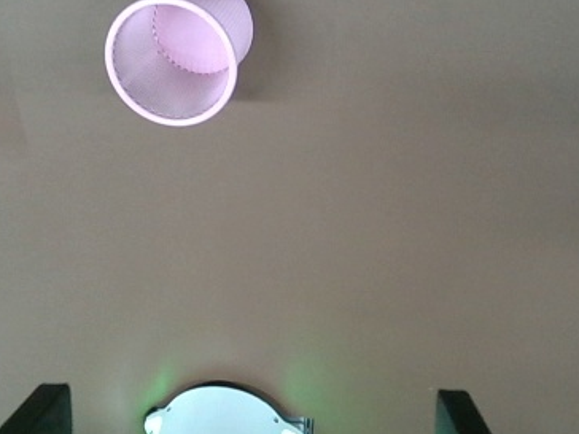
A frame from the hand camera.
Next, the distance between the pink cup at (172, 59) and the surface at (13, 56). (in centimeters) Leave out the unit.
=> 14.1
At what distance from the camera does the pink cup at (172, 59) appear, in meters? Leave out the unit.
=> 0.504
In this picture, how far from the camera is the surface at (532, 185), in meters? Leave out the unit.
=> 0.538
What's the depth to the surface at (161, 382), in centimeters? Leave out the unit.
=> 71.4
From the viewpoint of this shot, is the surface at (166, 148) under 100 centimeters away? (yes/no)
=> Yes
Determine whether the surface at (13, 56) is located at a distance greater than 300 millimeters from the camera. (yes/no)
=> Yes
